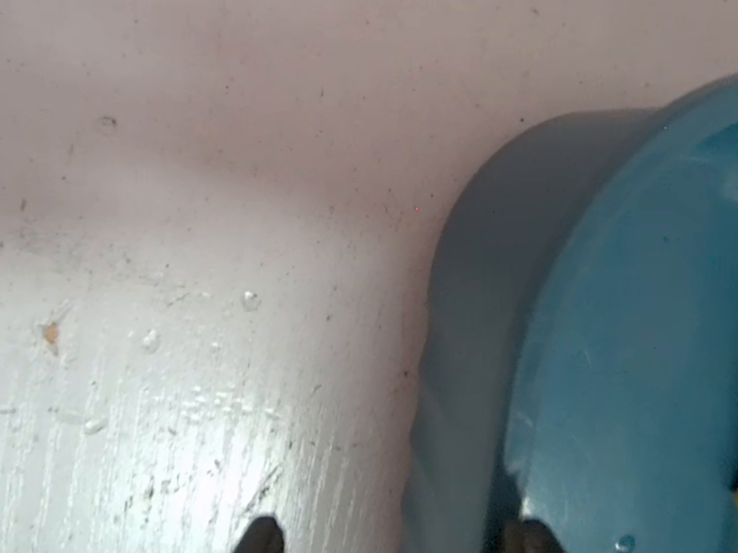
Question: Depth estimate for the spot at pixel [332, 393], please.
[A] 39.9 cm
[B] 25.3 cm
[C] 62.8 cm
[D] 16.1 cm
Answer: [D] 16.1 cm

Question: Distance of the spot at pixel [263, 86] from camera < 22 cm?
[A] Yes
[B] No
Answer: [A] Yes

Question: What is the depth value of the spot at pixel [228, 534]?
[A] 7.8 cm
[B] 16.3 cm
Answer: [B] 16.3 cm

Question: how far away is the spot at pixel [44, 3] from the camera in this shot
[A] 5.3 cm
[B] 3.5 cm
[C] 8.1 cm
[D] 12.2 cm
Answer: [D] 12.2 cm

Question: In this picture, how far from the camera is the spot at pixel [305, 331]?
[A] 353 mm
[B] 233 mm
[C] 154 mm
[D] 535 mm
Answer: [C] 154 mm

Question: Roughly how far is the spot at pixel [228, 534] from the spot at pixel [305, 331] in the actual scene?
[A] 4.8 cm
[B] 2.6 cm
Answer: [A] 4.8 cm

